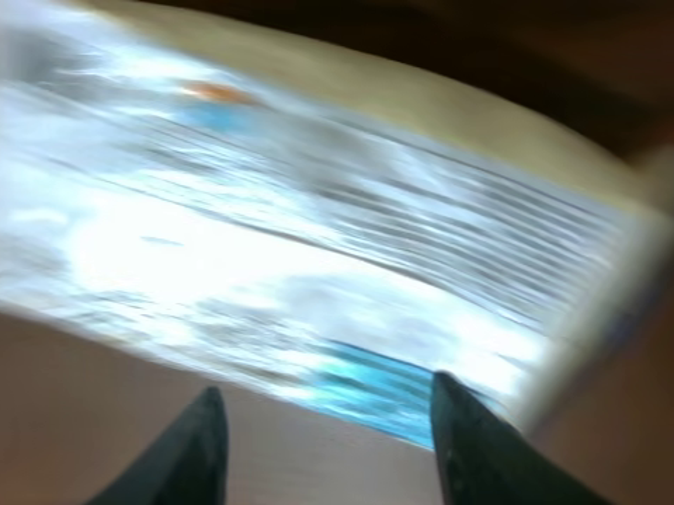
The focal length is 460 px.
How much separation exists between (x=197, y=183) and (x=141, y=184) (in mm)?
22

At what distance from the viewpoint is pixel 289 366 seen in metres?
0.196

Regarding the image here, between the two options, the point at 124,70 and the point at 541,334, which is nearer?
the point at 124,70

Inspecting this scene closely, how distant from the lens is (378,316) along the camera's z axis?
18.1cm

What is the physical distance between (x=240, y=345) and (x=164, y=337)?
3.4cm

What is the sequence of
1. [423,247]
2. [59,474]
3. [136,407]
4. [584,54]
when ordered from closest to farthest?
[584,54], [423,247], [136,407], [59,474]

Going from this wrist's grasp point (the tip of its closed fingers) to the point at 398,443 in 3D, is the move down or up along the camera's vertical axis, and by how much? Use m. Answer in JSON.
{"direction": "down", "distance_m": 0.053}

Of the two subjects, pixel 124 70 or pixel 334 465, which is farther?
pixel 334 465

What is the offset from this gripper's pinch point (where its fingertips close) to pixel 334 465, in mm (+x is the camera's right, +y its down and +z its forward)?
(4, 68, 125)

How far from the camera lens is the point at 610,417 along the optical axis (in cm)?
19.0

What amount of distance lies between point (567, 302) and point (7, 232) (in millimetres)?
223

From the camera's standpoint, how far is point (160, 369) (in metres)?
0.205

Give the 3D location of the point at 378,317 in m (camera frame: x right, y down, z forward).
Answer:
(0.016, 0.026, 0.181)

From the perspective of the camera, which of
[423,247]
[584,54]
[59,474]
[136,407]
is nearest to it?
[584,54]

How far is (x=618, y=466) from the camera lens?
0.201 meters

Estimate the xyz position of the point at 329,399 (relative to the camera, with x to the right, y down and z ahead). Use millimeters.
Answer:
(-4, 65, 201)

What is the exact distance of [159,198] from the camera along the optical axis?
0.167 metres

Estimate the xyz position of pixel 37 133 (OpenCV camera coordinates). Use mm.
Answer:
(-110, -44, 161)

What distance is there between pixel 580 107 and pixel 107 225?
6.73 inches

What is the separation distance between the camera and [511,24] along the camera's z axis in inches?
5.26

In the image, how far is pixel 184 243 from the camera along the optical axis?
0.574ft

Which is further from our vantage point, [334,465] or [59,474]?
[59,474]

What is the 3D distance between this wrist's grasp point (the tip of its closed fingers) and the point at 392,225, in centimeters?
8.5

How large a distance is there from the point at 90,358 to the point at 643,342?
0.232 m

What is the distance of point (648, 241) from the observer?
15.7 centimetres

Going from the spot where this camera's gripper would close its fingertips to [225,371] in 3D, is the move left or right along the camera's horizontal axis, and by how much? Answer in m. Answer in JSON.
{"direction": "left", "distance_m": 0.045}

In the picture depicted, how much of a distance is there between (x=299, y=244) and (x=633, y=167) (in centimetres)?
11.3
